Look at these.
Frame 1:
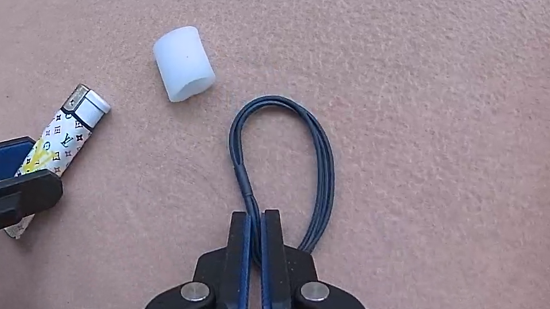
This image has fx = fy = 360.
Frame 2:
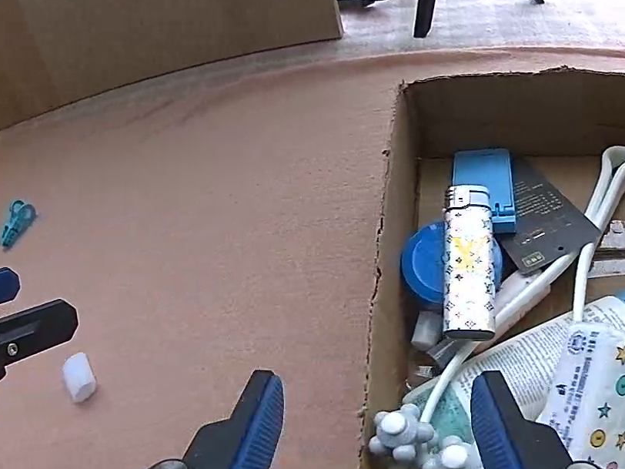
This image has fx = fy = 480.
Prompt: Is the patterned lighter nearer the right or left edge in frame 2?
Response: right

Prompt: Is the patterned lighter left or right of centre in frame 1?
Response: left

